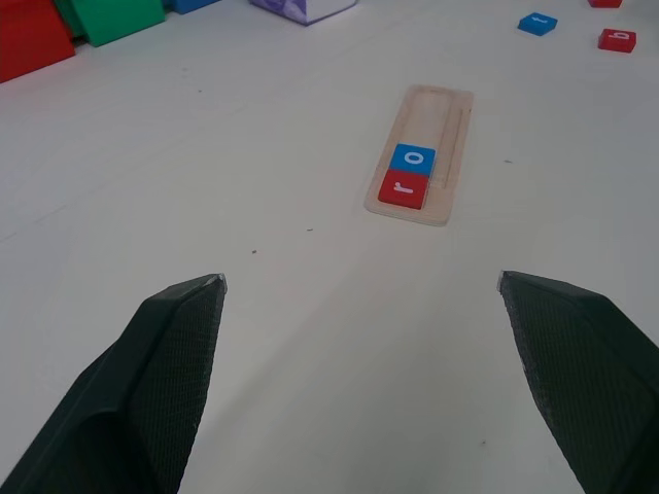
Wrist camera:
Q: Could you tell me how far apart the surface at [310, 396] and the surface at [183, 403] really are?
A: Somewhere around 13.7 centimeters.
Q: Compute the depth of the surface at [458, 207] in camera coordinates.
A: It's about 28.5 centimeters away.
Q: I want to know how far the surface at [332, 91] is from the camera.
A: The surface at [332, 91] sits about 38.6 centimeters away.
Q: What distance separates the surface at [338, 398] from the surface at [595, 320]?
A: It's about 15.0 centimeters.
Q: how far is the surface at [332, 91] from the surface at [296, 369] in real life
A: Looks like 27.6 centimeters.
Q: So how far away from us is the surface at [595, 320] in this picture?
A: That's 7.0 centimeters.
